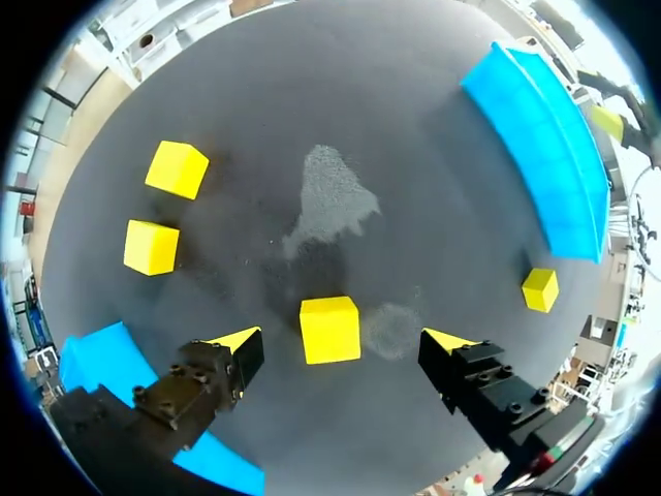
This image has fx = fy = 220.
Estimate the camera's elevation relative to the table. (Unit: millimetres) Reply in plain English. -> The camera is 136mm above the table.
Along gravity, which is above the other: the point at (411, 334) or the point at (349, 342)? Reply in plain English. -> The one that's higher is the point at (349, 342).
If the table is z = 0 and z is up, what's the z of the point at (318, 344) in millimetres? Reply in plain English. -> Measured up from the table, the point at (318, 344) is at 31mm.
